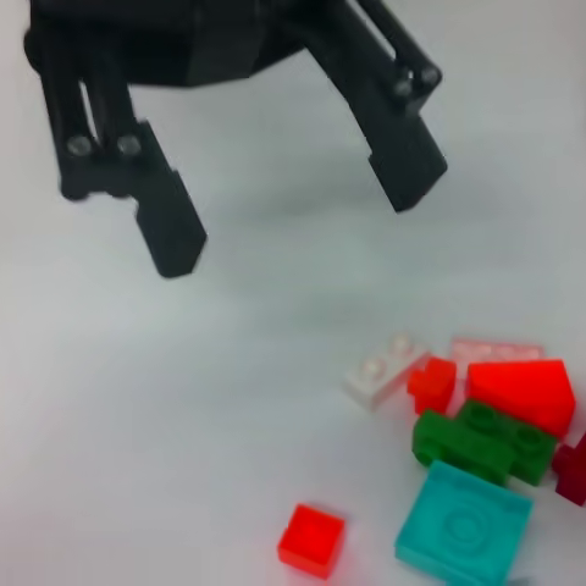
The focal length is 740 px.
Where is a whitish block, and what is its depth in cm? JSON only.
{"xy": [379, 375], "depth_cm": 26.2}
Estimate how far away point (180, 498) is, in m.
0.24
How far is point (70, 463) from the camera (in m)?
0.26
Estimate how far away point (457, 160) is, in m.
0.36
